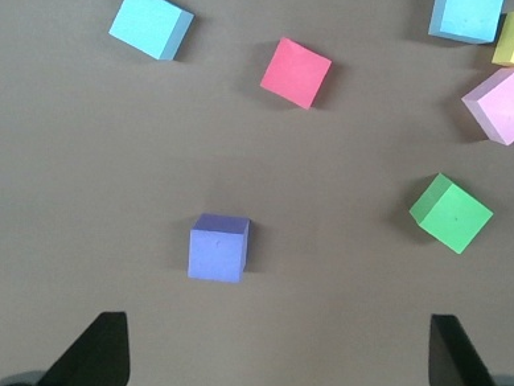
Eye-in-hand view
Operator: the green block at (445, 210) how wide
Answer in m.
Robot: 0.074
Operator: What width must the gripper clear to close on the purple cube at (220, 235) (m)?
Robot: 0.065
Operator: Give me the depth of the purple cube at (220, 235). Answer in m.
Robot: 0.584
